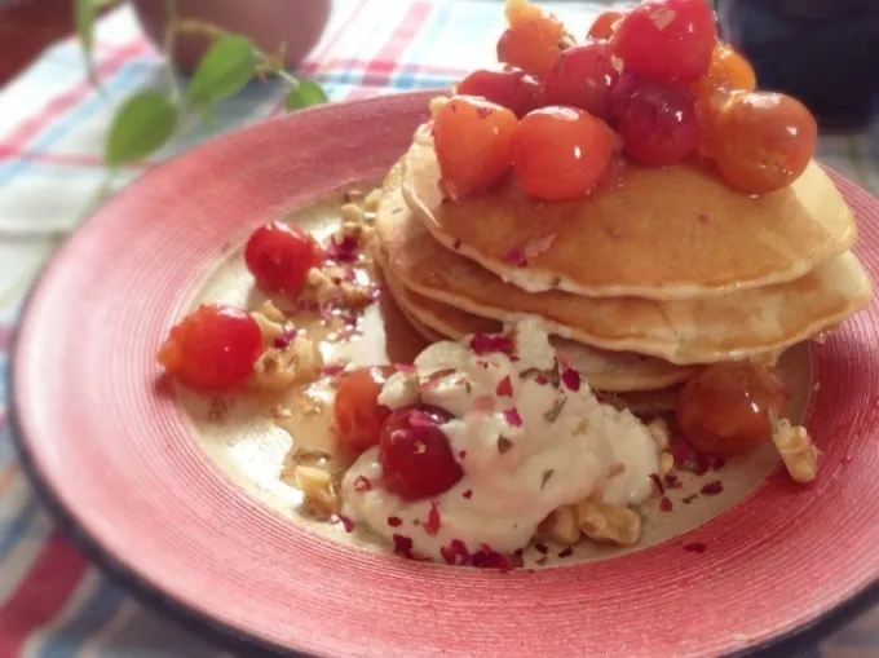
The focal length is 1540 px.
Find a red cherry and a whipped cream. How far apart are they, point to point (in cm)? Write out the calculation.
Red cherry: pixel (212, 348), depth ≈ 36.5 cm
Whipped cream: pixel (506, 446), depth ≈ 32.6 cm
Offset across the image ≈ 7.1 cm
Depth offset = 36.5 − 32.6 = 3.9 cm
Straight-line distance = √(offset across the image² + depth offset²) = √(7.1² + 3.9²) = 8.1 cm
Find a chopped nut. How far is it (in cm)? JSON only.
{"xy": [288, 365], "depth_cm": 37.4}
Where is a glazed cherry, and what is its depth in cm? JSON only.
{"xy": [763, 141], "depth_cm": 34.6}
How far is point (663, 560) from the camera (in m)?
0.318
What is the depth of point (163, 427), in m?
0.353
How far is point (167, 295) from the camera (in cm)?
39.5
